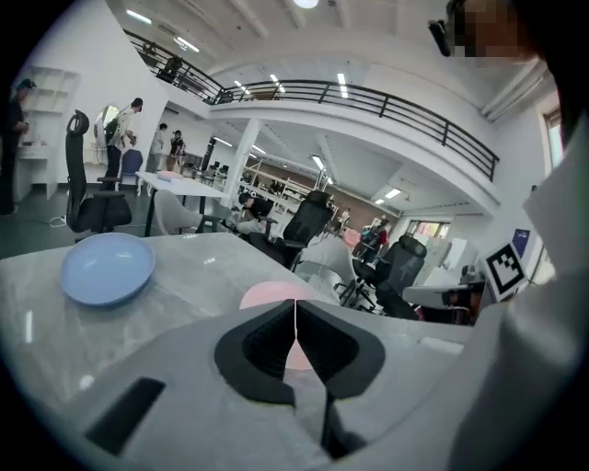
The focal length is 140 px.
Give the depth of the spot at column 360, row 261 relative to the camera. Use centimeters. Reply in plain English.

The spot at column 360, row 261 appears at a camera distance of 203.1 centimeters.

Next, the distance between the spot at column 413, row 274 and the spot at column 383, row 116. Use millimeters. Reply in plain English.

The real-world distance between the spot at column 413, row 274 and the spot at column 383, row 116 is approximately 2800 millimeters.

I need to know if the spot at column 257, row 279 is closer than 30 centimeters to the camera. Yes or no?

No

